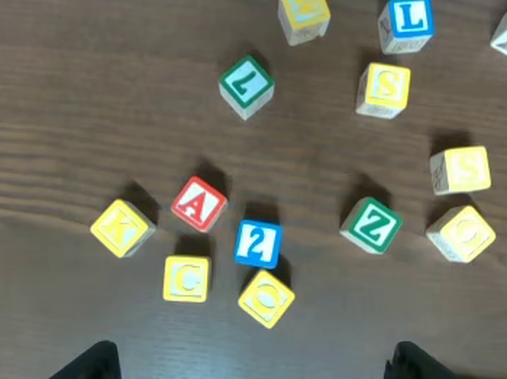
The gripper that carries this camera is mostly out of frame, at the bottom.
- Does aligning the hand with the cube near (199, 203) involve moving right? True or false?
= false
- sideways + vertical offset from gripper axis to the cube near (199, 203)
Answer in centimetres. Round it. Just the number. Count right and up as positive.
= -3, -7
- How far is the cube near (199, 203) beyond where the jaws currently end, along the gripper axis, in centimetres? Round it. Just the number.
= 22
